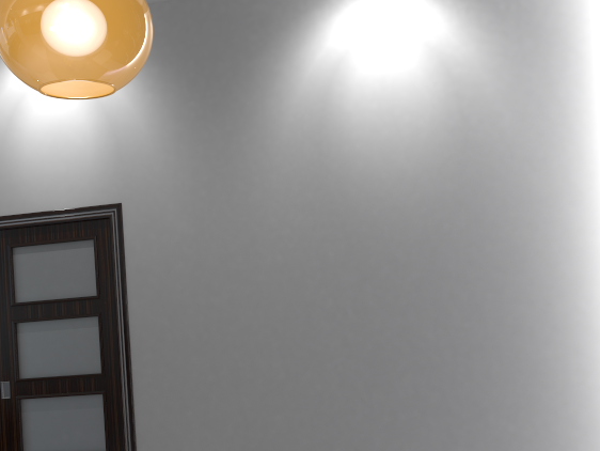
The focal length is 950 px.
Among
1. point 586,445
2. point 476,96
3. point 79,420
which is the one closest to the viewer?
point 586,445

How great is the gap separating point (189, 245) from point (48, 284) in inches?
36.6

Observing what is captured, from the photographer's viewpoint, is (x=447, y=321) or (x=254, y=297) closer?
(x=447, y=321)

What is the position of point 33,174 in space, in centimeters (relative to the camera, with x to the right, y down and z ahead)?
(-157, -30, 575)

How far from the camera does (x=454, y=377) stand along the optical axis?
4939mm

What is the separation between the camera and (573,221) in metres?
4.83

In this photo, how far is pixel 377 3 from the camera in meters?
5.23

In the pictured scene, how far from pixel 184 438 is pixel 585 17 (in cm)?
316

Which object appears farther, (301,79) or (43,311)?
(43,311)

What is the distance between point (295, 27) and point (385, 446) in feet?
7.75

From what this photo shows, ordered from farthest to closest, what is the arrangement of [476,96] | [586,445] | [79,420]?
[79,420] → [476,96] → [586,445]

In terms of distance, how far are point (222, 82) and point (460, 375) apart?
2114mm

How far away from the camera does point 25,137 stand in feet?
19.0

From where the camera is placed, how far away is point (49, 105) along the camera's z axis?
5756 mm

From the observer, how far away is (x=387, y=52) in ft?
17.0

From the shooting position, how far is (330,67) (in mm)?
5274

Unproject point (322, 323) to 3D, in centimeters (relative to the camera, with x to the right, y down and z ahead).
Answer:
(13, 53, 517)

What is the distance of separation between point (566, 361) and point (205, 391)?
1993mm

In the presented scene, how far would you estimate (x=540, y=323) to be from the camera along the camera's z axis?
4.84 metres

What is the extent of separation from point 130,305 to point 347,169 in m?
1.48

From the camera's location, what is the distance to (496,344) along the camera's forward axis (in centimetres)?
489

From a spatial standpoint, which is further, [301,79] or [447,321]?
[301,79]

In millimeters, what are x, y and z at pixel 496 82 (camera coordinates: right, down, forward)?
(1047, -758, 5004)
